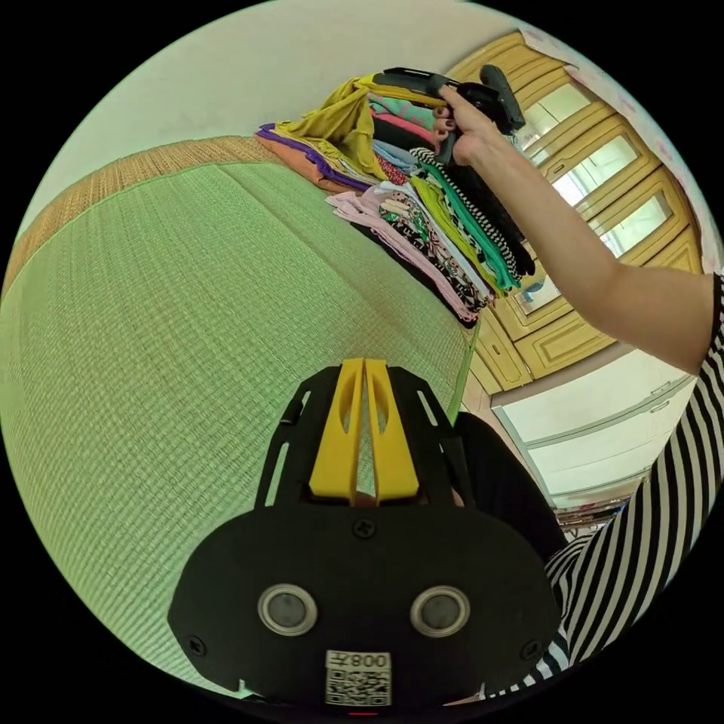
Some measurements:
The point at (536, 453) is how far from the camera? Give it in cm.
Roughly 128.9 cm from the viewpoint.
Which is nearer in depth, the point at (364, 294) or the point at (473, 461)?
That would be the point at (473, 461).
How far into the scene is the point at (434, 457), counting from the camera? Give it in cm.
7.0 cm, roughly.
